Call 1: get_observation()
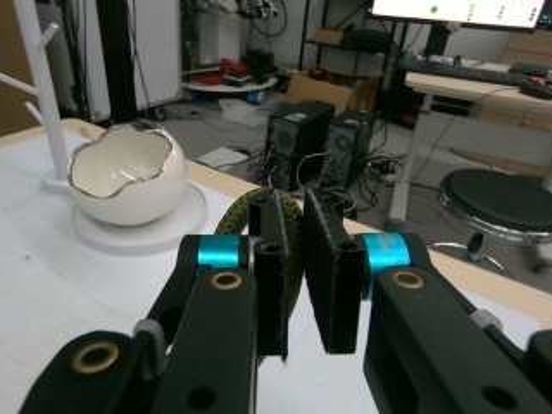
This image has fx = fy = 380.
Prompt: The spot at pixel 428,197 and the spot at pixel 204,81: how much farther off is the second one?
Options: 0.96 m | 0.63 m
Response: 0.96 m

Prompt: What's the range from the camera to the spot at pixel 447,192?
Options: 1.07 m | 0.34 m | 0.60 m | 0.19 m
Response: 1.07 m

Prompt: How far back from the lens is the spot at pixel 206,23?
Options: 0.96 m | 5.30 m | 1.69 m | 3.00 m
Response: 3.00 m

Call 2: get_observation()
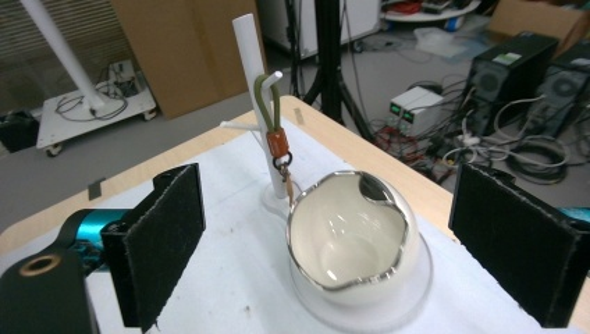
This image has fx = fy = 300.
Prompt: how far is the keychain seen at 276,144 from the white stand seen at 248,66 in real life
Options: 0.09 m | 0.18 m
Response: 0.09 m

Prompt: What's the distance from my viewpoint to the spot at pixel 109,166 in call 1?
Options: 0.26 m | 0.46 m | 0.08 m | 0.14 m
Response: 0.46 m

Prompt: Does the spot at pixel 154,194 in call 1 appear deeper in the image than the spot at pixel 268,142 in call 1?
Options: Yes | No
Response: No

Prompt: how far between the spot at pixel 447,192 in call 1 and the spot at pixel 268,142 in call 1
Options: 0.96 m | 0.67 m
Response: 0.96 m

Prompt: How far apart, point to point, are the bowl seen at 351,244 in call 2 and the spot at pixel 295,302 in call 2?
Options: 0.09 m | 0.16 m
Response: 0.09 m

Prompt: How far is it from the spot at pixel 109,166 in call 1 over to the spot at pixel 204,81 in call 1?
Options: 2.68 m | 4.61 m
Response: 2.68 m

